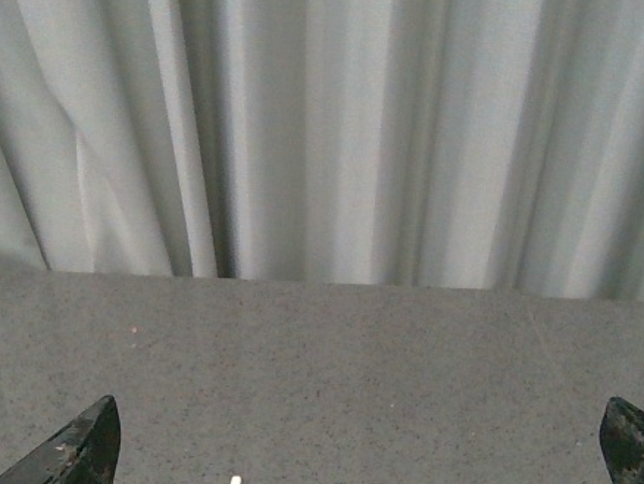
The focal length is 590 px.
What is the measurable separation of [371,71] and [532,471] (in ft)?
1.291

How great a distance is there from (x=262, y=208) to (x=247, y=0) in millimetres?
216

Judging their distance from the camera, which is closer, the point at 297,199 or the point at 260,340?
the point at 260,340

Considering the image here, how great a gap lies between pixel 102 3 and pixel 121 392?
14.58 inches

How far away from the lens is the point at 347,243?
0.691 m

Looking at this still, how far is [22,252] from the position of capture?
0.706 metres

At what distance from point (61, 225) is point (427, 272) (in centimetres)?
44.4

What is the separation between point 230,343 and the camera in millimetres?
586

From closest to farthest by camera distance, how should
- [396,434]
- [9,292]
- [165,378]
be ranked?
[396,434] < [165,378] < [9,292]

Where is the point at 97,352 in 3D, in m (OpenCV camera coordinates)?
(-0.223, 0.110, 0.567)

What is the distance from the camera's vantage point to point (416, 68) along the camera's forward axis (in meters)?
0.607

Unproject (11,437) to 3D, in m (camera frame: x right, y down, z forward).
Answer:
(-0.259, 0.162, 0.465)

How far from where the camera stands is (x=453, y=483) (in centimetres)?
43.5

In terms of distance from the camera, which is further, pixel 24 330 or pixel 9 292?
pixel 9 292

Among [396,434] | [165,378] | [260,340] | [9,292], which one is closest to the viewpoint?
[396,434]

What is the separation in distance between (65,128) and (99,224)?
0.370 feet

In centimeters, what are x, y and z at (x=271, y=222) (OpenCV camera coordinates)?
(-6.0, -2.2, 68.3)

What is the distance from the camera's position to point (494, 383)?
0.538m

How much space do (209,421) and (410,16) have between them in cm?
41.7

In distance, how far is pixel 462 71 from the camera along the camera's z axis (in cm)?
60.9

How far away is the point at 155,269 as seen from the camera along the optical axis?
708mm

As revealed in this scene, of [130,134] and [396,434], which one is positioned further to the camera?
[130,134]

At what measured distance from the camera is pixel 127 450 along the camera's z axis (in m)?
0.456
